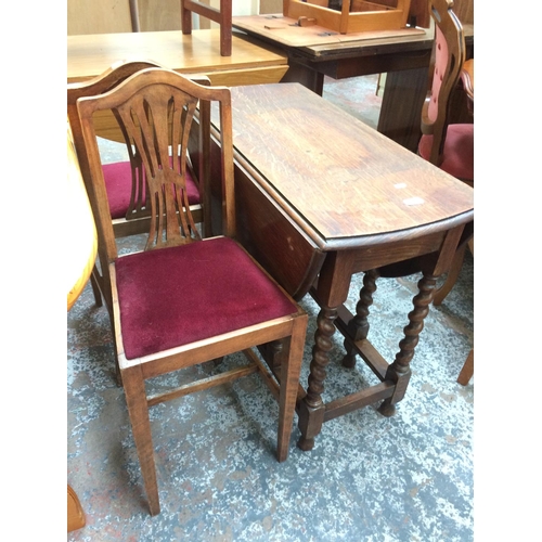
(1) Tell me the distance between the chair backrest located at (162, 153) and the wooden chair located at (184, 263). A rough figure will do.
Solution: 1 ft
(2) please estimate depth for the table top located at (340, 170)
A: 10 ft
B: 6 ft
C: 29 ft
D: 17 ft
Solution: B
(3) I want to know how far the chair backrest located at (162, 153) is from the camera.
A: 6 ft
B: 8 ft
C: 12 ft
Solution: A
(4) What's the depth to the wooden chair located at (184, 263)? A rough figure will do.
Solution: 6 ft
(5) The spot at pixel (338, 276) or the spot at pixel (348, 145), which one's closer?
A: the spot at pixel (338, 276)
B: the spot at pixel (348, 145)
Solution: A
